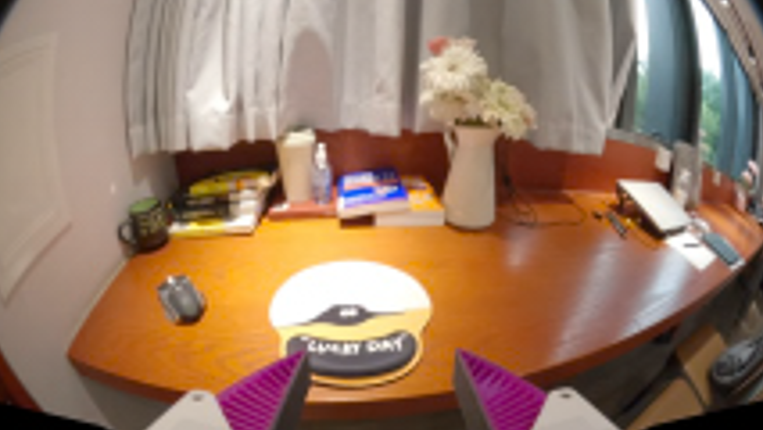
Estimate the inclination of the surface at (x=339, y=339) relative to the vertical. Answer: 69°.
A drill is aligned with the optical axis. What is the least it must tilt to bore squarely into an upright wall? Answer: 26°.
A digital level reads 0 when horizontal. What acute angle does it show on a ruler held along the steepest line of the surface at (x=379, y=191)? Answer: 6°.
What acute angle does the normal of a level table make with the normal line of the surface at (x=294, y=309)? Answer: 2°.
